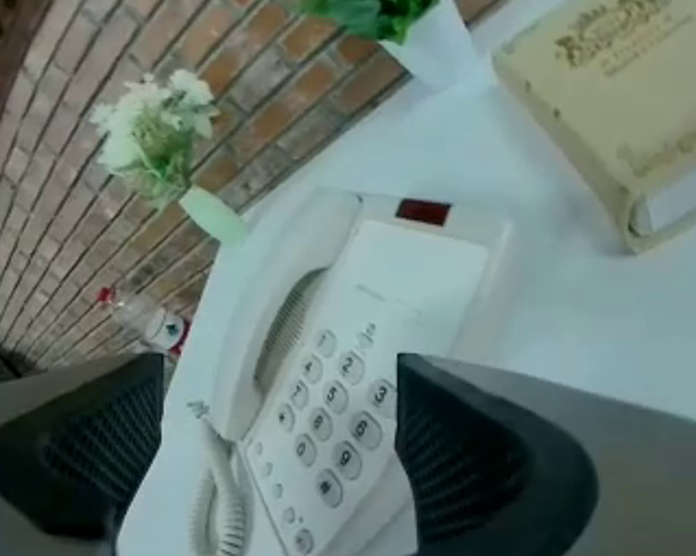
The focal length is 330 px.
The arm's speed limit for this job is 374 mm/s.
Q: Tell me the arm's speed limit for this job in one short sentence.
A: The arm's speed limit is 374 mm/s.
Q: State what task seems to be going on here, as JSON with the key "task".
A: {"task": "reaching toward the telephone with the gripper"}
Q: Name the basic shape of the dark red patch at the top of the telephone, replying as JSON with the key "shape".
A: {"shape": "rectangle"}
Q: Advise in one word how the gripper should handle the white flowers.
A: Gently
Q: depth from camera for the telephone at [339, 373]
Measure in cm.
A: 19.1
